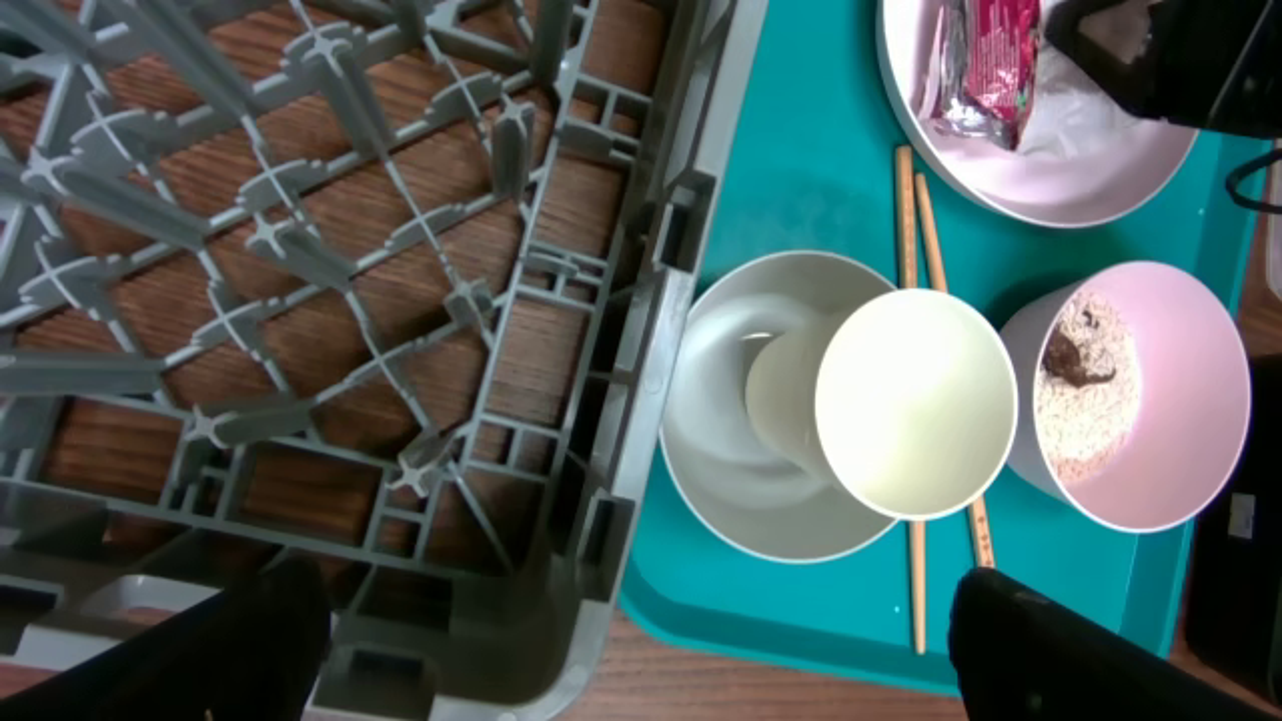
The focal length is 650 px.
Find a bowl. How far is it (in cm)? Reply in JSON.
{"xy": [1164, 477], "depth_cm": 30.8}
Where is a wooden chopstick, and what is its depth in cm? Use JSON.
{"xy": [982, 537], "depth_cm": 31.5}
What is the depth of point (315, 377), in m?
0.254
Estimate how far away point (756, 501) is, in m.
0.286
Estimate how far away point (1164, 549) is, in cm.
33.3
